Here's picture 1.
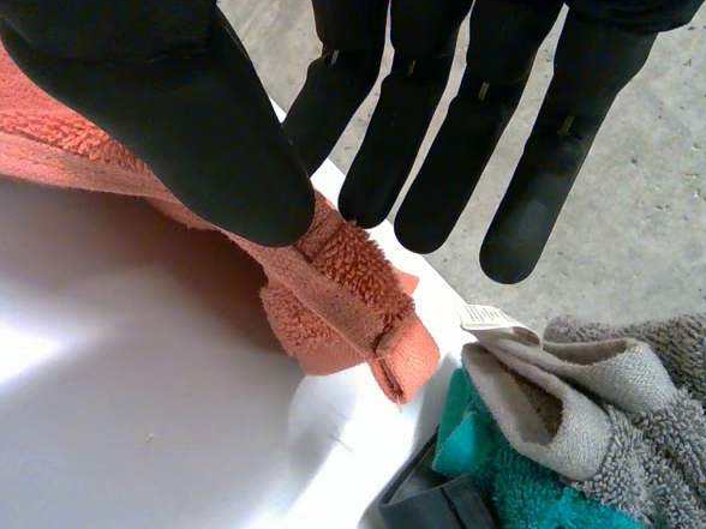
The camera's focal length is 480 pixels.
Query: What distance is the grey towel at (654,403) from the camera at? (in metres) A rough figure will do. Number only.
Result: 0.16
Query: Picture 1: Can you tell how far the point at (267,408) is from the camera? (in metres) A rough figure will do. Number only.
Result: 0.22
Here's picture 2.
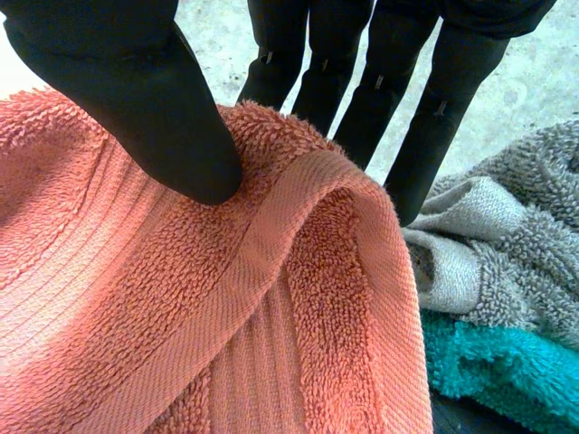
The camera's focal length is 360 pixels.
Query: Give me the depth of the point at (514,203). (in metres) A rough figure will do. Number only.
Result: 0.13
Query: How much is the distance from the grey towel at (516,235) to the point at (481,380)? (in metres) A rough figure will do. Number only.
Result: 0.06
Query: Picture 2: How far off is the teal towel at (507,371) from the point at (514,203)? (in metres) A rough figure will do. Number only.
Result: 0.06
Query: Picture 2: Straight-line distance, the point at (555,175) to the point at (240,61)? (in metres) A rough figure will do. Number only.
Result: 0.49
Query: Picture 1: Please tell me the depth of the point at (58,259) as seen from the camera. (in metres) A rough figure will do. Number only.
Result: 0.19
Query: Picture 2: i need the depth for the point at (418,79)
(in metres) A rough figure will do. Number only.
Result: 0.50
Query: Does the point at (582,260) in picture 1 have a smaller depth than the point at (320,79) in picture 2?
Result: no
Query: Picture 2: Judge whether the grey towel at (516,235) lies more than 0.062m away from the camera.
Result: yes
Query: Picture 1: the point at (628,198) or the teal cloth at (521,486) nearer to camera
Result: teal cloth at (521,486)
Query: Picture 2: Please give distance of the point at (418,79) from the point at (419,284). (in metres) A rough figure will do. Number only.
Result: 0.43
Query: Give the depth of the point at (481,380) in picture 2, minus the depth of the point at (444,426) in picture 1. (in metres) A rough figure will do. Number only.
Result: -0.13
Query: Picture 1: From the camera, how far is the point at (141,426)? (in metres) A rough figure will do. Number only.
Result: 0.17
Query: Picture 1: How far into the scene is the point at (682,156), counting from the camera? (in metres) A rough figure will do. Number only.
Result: 0.49
